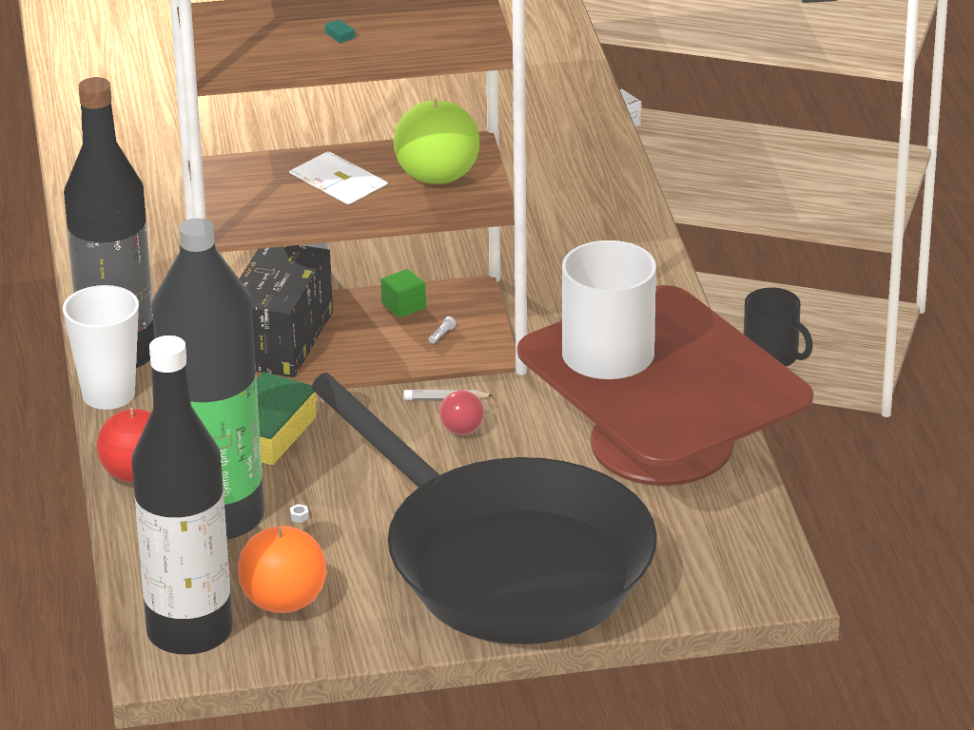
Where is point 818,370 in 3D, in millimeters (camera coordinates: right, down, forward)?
(455, 7, 4705)

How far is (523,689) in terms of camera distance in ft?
13.688

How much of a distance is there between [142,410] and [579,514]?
42.1cm

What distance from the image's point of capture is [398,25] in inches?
126.31

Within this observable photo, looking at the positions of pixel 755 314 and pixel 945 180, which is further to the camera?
pixel 945 180

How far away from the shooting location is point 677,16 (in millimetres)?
4470

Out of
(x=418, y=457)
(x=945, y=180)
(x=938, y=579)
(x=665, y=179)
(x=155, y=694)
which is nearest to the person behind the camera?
(x=155, y=694)

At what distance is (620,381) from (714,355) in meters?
0.098

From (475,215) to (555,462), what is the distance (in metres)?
0.266

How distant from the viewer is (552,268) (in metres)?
3.494

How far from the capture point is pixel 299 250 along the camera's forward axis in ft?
11.079

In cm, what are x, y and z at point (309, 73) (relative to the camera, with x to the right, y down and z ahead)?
(-16.2, -26.7, 313.5)

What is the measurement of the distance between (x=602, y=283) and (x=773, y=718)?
106.1cm

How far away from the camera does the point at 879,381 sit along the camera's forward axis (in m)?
4.681

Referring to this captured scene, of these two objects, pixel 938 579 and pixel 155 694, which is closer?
pixel 155 694

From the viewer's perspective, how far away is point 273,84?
3.120m

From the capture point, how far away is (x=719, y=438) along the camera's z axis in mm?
3099
